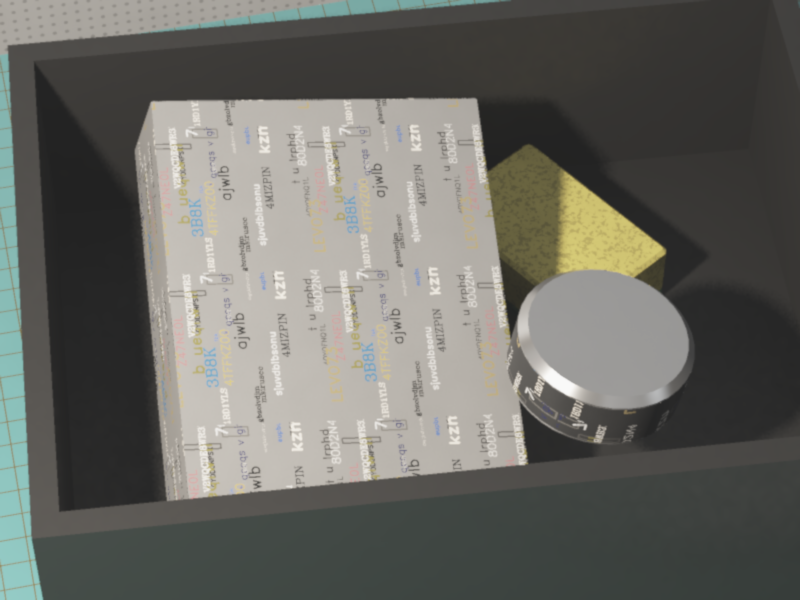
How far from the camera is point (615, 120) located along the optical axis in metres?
1.463

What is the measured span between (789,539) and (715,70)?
0.288 metres

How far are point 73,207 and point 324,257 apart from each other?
0.686 ft

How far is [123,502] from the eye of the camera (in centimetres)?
134.8

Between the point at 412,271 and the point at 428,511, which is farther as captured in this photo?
the point at 412,271

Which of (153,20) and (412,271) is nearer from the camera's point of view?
(412,271)

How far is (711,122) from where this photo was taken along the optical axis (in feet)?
4.836

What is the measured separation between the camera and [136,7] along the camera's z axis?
1.873 m

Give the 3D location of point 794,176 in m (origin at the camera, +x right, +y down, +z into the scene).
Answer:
(0.199, -0.062, 1.390)

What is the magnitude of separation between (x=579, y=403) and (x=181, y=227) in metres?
0.205

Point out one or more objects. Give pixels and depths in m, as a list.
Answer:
- box (323, 293): 1.301 m

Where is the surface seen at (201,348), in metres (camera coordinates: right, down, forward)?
(-0.092, 0.022, 1.277)

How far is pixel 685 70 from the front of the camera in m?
1.440

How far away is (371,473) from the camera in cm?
127.3

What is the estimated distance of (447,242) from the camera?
1326 millimetres

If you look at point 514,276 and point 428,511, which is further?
point 514,276

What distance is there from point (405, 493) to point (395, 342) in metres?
0.112

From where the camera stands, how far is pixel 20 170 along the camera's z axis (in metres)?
1.329
